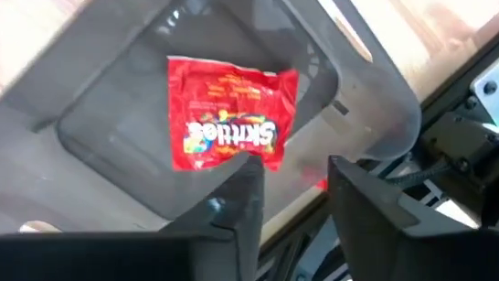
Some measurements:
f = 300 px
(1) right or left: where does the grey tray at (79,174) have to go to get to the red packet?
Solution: right
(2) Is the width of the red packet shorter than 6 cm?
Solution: no
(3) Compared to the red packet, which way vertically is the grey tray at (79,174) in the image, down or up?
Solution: down
